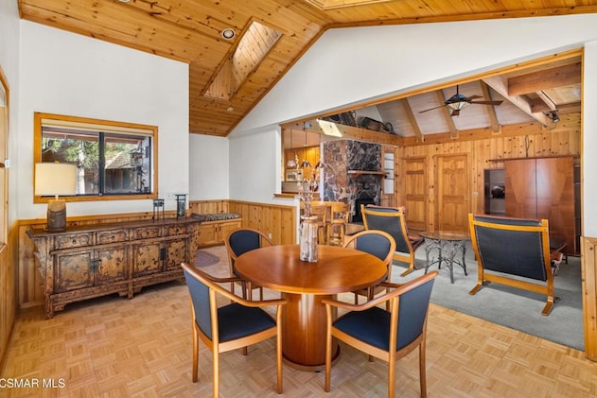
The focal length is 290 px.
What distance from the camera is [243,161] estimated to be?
20.7 feet

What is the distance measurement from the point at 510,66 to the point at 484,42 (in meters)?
0.33

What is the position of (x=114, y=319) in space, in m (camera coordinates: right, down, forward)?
(-1.76, 1.15, 2.80)

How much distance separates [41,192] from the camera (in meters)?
2.70

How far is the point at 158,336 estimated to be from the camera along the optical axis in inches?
97.7

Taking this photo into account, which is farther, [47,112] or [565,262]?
[565,262]

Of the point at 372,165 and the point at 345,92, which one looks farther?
the point at 372,165

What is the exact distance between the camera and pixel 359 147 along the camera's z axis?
24.7 ft

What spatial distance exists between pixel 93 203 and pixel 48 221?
2.14 feet

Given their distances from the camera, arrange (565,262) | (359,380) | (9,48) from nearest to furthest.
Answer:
(359,380) < (9,48) < (565,262)

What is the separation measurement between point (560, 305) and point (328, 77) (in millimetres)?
3860

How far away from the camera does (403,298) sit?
1.51 meters

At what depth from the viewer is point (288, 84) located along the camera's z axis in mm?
4992

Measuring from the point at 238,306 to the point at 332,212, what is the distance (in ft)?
11.6

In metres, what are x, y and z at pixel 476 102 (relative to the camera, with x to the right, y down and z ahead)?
(2.86, -1.55, 4.70)

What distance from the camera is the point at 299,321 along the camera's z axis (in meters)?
2.02

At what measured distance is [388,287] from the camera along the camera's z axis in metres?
2.03

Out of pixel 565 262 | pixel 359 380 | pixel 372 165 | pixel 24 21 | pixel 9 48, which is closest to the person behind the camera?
pixel 359 380

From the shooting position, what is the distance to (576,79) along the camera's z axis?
12.8 ft

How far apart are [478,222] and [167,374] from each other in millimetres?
3271

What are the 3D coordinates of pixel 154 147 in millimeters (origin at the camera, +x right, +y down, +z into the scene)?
(-1914, -681, 3915)

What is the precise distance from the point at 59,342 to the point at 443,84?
4292 mm

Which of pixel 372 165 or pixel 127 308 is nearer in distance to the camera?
pixel 127 308
